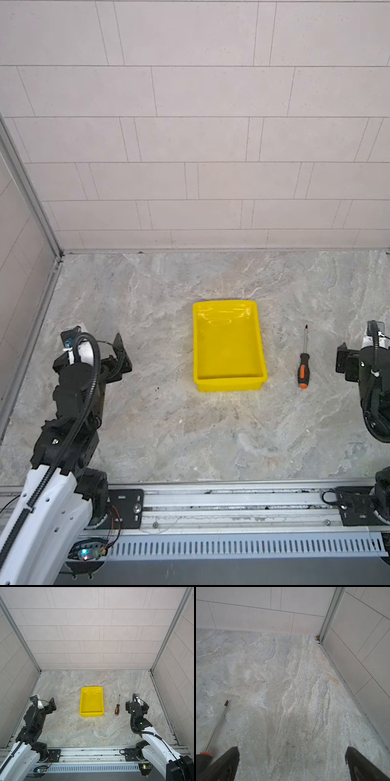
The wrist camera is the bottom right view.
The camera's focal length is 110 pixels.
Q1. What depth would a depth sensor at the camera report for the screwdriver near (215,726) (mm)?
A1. 204 mm

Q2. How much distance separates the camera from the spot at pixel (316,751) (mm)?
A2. 208 mm

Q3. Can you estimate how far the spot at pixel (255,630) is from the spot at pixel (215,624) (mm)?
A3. 138 mm

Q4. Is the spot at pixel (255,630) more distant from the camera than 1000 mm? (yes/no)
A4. no

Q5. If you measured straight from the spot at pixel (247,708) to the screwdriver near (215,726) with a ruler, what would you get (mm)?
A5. 63 mm

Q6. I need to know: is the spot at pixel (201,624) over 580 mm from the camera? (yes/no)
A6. no

